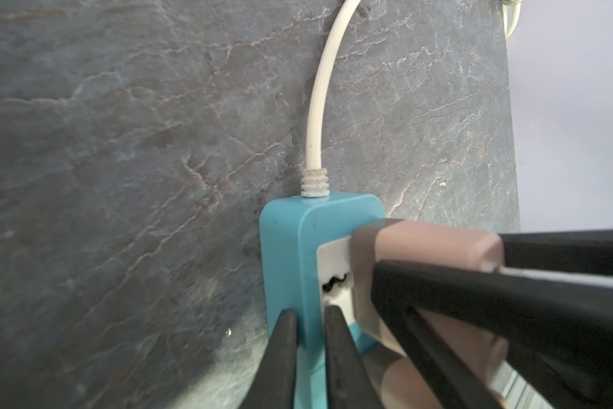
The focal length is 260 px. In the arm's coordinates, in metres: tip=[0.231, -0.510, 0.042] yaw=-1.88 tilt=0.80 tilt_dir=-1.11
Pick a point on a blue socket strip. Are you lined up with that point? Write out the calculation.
Blue socket strip: pixel (290, 237)
Going straight down, the gripper lands at: (271, 303)
Offset right in the picture ≈ -0.004 m
Offset up in the picture ≈ 0.030 m
Picture right, in the arm's axes = (cos(yaw), sin(yaw)) = (cos(-1.88), sin(-1.88)) = (-0.304, -0.953)
Picture up, in the arm's axes = (-sin(yaw), cos(yaw)) = (0.953, -0.304)
Move = offset right × picture right + offset up × picture up = -0.004 × (-0.304, -0.953) + 0.030 × (0.953, -0.304) = (0.030, -0.005) m
Goal = tip + move = (0.231, -0.510) + (0.030, -0.005) = (0.261, -0.515) m
Distance to move = √(0.030² + (-0.005)²) = 0.030 m
Lined up (within 0.02 m)? 0.030 ≥ 0.02, so no
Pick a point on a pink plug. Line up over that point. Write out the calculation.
Pink plug: pixel (428, 245)
Going straight down, the gripper lands at: (271, 303)
Offset right in the picture ≈ 0.023 m
Offset up in the picture ≈ 0.030 m
Picture right, in the arm's axes = (cos(yaw), sin(yaw)) = (cos(-1.88), sin(-1.88)) = (-0.304, -0.953)
Picture up, in the arm's axes = (-sin(yaw), cos(yaw)) = (0.953, -0.304)
Move = offset right × picture right + offset up × picture up = 0.023 × (-0.304, -0.953) + 0.030 × (0.953, -0.304) = (0.022, -0.031) m
Goal = tip + move = (0.231, -0.510) + (0.022, -0.031) = (0.253, -0.541) m
Distance to move = √(0.022² + (-0.031)²) = 0.038 m
Lined up before the move (within 0.02 m)? 0.038 ≥ 0.02, so no
